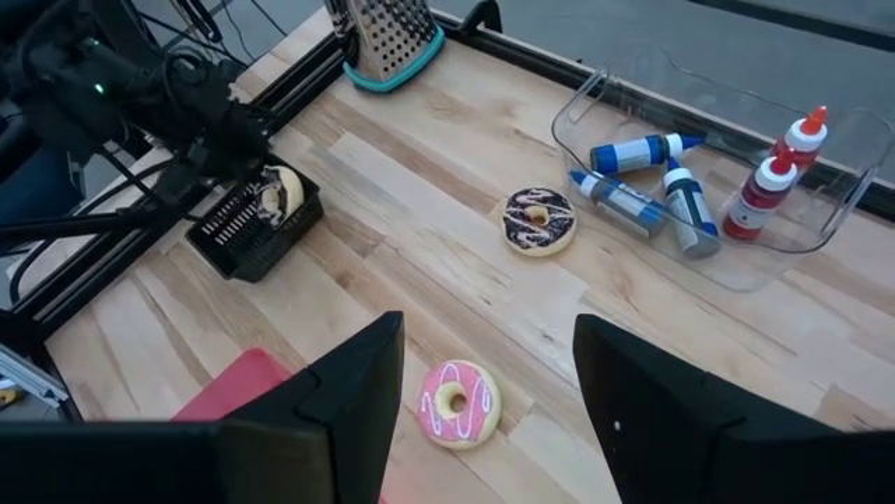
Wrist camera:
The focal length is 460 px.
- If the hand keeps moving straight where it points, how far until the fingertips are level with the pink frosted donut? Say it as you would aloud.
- Twenty-five centimetres
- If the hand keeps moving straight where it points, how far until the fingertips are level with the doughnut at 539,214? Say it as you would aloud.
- Forty centimetres
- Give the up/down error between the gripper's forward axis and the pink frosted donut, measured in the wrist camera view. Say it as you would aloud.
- Twenty-three centimetres down
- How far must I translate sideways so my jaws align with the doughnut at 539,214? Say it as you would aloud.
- Nine centimetres right
